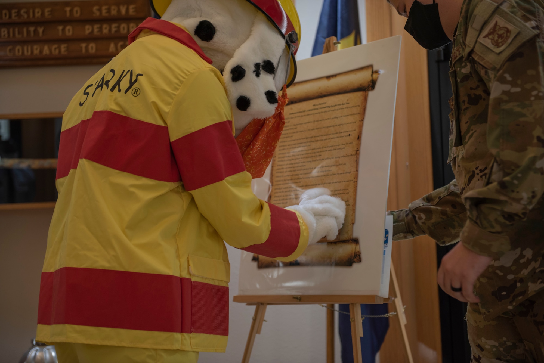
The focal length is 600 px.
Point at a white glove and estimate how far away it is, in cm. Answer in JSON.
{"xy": [321, 213], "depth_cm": 181.2}
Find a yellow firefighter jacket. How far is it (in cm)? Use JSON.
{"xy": [153, 202], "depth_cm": 138.5}
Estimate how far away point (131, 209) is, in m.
1.35
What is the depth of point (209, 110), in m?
1.40
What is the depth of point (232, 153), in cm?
143.0
